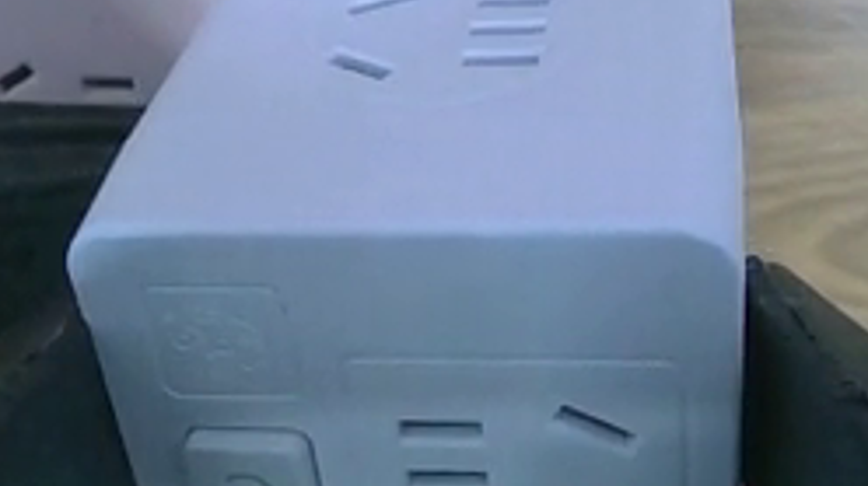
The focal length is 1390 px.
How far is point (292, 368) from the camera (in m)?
0.122
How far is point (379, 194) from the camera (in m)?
0.118
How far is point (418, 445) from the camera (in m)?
0.125
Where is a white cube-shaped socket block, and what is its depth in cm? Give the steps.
Location: (407, 277)
Edge pixels: (82, 305), (740, 305)
Span in the image = 740 - 82 = 658 px
True span ≈ 5.7 cm
Depth = focal length × true span / span in the image = 1390 × 5.7 / 658 = 12.0 cm
